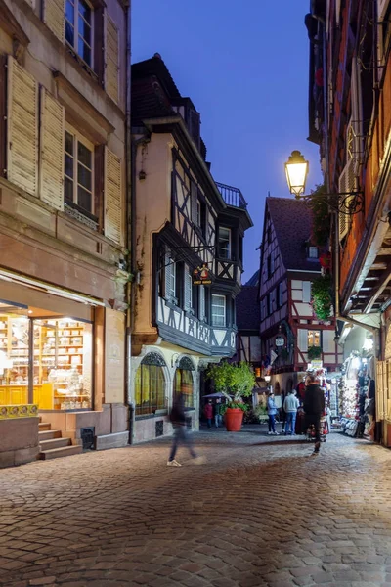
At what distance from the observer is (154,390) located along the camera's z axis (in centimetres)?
1975

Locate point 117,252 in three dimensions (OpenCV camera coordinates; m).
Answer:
(-2.00, -1.05, 16.28)

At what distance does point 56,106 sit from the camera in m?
13.1

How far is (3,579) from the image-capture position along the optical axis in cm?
470

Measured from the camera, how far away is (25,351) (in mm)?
12914

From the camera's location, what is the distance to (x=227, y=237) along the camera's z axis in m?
28.9

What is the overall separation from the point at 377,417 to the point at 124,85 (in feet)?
36.4

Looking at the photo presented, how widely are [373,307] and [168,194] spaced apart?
644 cm

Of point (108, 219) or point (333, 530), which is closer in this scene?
point (333, 530)

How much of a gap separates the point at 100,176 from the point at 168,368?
26.2 ft

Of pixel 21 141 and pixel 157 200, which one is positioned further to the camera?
pixel 157 200

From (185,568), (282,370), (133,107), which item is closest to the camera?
(185,568)

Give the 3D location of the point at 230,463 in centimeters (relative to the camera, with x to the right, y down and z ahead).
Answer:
(67, 327, 1220)

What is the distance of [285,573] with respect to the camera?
15.4 feet

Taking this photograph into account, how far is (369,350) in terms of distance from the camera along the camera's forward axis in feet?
60.8

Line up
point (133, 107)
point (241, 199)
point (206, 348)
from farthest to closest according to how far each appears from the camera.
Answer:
point (241, 199) → point (206, 348) → point (133, 107)

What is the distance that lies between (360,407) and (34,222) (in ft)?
36.9

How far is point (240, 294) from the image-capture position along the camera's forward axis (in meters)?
52.2

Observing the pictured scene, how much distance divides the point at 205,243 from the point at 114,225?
8.99 metres

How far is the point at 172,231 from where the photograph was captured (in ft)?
60.3

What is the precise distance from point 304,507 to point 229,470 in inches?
154

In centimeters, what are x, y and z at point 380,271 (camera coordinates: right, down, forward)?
(340, -40, 1159)

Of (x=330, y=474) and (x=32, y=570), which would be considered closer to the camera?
(x=32, y=570)
